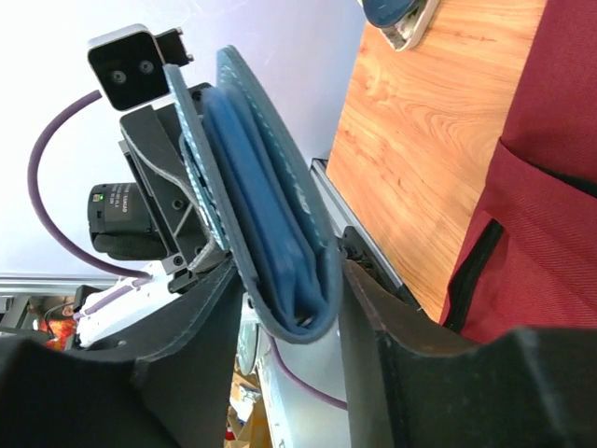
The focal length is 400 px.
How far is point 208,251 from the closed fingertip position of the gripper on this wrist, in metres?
0.058

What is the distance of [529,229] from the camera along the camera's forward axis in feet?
0.625

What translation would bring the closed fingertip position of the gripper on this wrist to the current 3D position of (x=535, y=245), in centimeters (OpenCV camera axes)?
(12.1, -0.7, 4.1)

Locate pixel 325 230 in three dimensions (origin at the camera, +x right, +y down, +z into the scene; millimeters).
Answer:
(7, 1, 100)

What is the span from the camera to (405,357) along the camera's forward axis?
2.41 inches

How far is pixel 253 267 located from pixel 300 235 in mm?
14

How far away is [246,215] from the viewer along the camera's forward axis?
0.335 feet

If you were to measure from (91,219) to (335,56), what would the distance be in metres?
0.481

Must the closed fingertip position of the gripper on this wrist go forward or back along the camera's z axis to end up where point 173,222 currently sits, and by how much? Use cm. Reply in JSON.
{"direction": "forward", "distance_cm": 7.7}

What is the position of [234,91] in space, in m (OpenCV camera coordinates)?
(-0.018, -0.037, 0.112)

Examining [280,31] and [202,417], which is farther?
[280,31]

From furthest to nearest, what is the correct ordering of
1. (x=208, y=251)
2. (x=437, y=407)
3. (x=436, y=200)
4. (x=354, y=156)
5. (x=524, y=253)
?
(x=354, y=156) > (x=436, y=200) > (x=524, y=253) > (x=208, y=251) > (x=437, y=407)

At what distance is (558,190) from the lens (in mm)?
164

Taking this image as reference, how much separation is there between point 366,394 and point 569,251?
130 mm

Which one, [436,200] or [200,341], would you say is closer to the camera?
[200,341]

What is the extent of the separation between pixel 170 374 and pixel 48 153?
0.679 m

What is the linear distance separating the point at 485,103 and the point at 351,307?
0.311 meters

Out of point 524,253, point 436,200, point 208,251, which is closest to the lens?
point 208,251

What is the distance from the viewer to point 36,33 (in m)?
0.529

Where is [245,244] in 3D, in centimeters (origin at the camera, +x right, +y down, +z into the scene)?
(-1.4, 0.5, 10.3)

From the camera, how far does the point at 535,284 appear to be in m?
0.223

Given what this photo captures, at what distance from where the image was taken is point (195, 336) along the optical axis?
78mm

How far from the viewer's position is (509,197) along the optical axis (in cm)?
19.5

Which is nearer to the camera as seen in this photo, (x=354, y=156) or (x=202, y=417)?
(x=202, y=417)

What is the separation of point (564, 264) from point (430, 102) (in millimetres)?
288

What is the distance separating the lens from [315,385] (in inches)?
26.40

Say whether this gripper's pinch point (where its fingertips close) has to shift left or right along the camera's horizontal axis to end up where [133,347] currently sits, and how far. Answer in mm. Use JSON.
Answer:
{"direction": "left", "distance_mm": 19}
